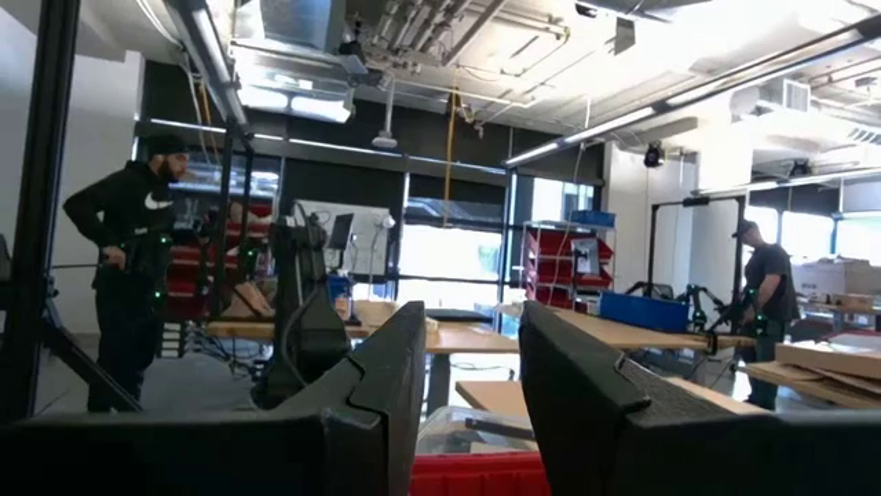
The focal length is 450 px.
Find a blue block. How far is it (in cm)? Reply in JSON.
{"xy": [638, 310], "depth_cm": 307.8}
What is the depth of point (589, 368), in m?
0.072
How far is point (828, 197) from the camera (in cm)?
478.9
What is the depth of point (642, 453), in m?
0.054
